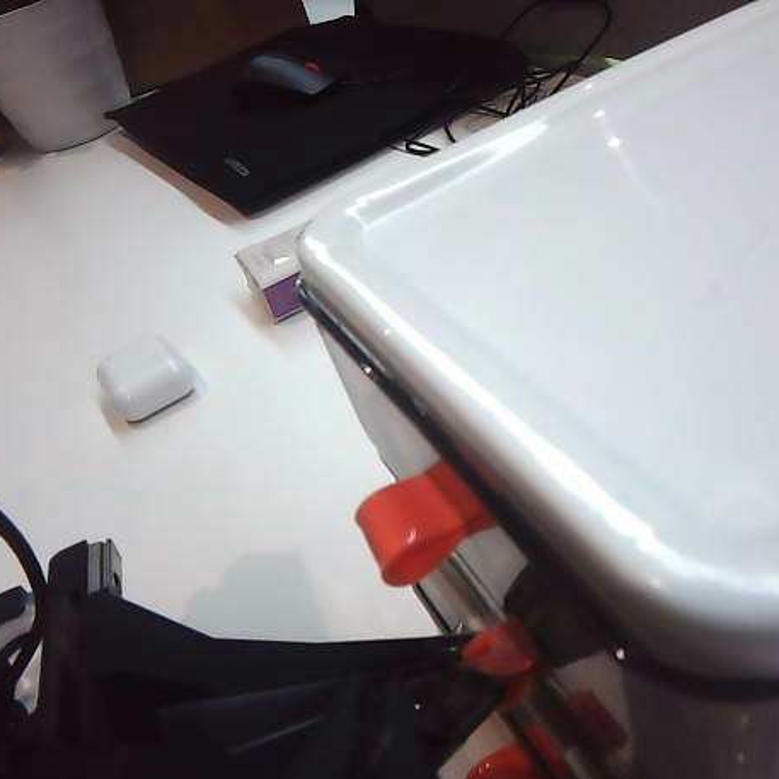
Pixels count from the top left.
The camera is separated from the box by 17 in.
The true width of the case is 2 in.
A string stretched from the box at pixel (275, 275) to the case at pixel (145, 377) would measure 4 in.
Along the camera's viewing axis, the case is 16 in out.
